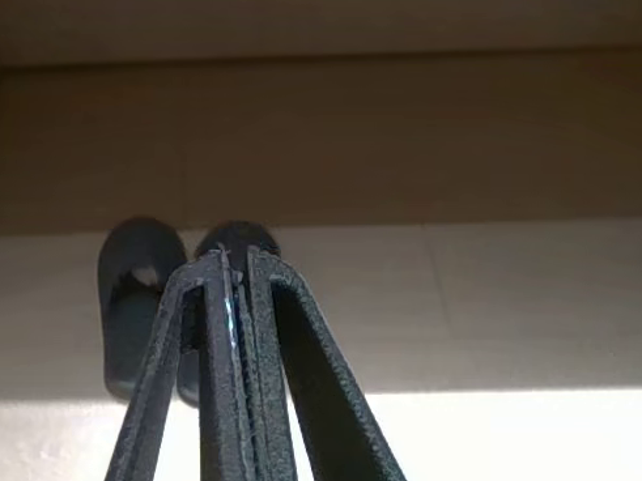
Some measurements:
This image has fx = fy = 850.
> Between pixel (32, 383) and pixel (107, 220), how far is it?
1: 151 mm
2: 269 mm
3: 480 mm
2: 269 mm
> Between pixel (268, 154) and pixel (79, 165), how far is it?
1: 51 mm
2: 89 mm
3: 153 mm
4: 265 mm
4: 265 mm
> Between pixel (568, 255) and pixel (341, 191), how far is it?
1: 37 mm
2: 288 mm
3: 74 mm
4: 146 mm
2: 288 mm
> What's the camera's distance to pixel (268, 154)?
1: 1743 mm
2: 1206 mm
2: 1206 mm
> How far from the camera would you say pixel (32, 383) is?
1: 899 mm
2: 639 mm
1: 899 mm
